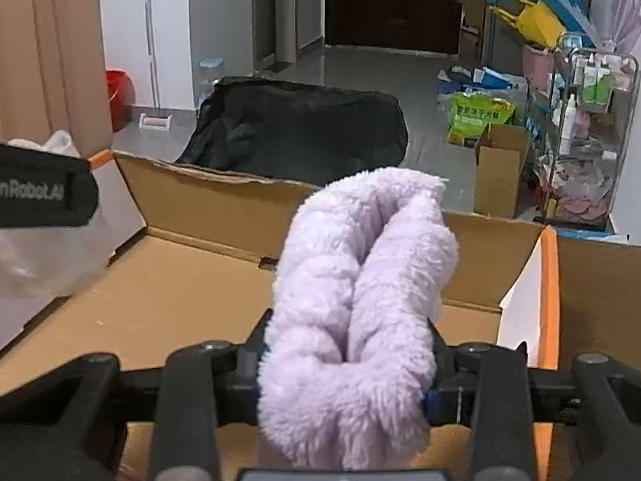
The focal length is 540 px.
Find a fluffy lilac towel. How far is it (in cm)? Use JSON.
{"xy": [370, 252], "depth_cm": 13.4}
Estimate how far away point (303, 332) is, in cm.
10.5
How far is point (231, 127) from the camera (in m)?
1.253
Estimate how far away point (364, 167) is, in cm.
113.3
